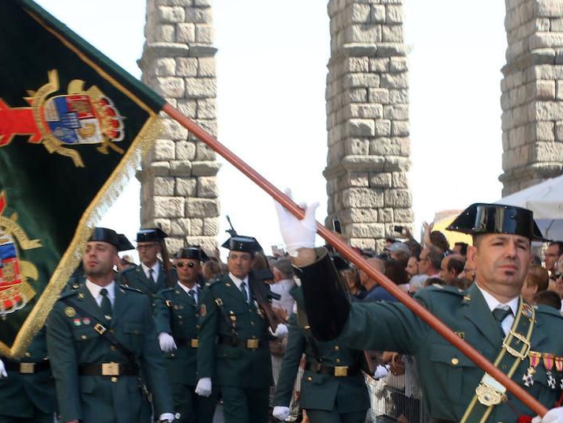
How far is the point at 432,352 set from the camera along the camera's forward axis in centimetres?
493

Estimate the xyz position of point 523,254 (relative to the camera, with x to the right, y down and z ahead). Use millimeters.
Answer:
(858, 155, 5006)

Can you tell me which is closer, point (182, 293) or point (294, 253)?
point (294, 253)

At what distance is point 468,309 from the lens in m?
4.95

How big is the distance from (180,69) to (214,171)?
65.4 inches

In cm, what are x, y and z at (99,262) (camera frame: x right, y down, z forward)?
(-99, 28, 762)

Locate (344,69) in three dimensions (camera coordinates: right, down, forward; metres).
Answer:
(0.99, -2.21, 22.05)

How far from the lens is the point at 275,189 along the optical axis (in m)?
4.76

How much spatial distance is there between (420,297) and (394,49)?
56.2 ft

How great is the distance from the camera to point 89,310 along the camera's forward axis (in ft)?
24.3

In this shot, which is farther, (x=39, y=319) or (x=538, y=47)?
(x=538, y=47)

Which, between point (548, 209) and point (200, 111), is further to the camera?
point (200, 111)

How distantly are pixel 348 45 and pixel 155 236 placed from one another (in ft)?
30.8

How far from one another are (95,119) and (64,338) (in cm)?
173

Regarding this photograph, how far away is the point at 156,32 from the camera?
22134mm

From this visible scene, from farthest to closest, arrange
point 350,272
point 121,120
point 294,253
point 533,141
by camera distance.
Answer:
point 533,141 → point 350,272 → point 121,120 → point 294,253

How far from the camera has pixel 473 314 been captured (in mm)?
4938

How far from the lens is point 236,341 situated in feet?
34.3

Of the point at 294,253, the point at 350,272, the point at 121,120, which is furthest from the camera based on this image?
the point at 350,272

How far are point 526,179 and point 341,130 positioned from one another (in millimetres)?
3117

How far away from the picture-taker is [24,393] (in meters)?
8.39

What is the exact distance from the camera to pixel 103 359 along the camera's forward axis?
741cm

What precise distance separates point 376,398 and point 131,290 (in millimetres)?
4710
